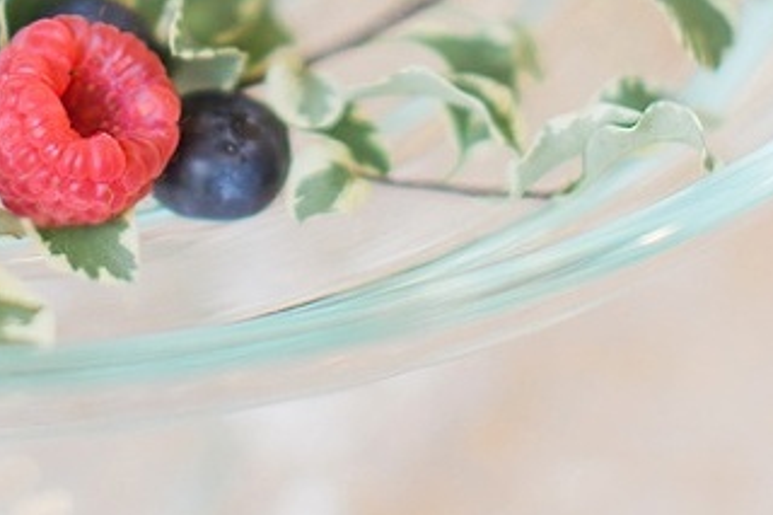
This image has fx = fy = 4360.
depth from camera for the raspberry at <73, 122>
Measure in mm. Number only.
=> 395
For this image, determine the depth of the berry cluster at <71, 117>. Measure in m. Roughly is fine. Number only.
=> 0.40
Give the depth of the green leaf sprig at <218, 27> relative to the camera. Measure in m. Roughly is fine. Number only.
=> 0.42
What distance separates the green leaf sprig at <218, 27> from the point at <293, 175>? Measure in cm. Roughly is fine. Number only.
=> 2
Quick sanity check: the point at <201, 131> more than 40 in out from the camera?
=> No.
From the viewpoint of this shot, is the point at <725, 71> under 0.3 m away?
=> No.
